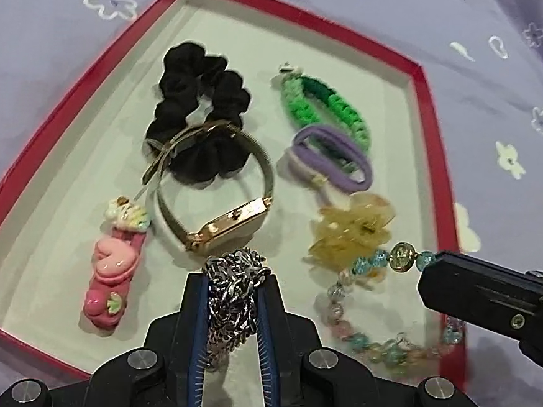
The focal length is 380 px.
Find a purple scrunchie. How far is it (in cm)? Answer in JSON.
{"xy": [339, 140], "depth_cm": 20.6}
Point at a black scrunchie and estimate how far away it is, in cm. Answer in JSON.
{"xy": [194, 73], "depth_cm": 21.7}
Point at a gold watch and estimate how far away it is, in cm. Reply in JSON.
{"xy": [242, 221], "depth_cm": 15.8}
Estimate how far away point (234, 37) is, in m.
0.279
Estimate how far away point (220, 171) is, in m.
0.198
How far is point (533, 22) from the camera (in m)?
0.443
